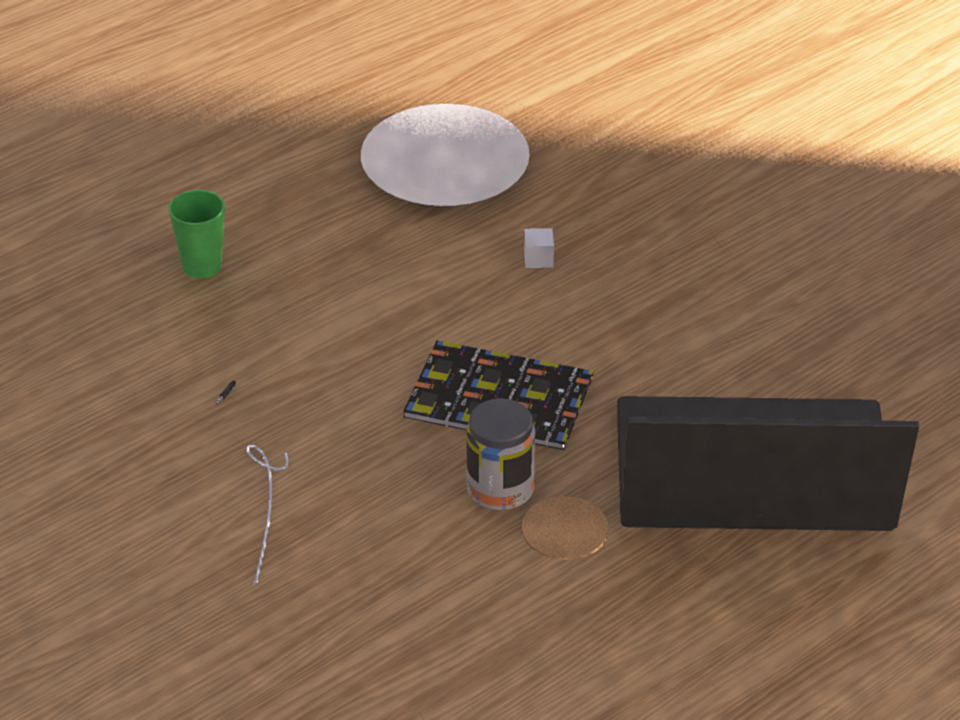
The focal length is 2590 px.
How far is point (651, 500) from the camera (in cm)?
292.2
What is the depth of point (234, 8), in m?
3.76
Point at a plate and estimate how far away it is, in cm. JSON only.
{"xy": [445, 154], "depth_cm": 349.0}
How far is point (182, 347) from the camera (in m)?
3.20
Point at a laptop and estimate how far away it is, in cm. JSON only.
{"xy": [761, 463], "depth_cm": 286.2}
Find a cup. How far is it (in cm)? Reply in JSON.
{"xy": [198, 231], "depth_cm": 323.8}
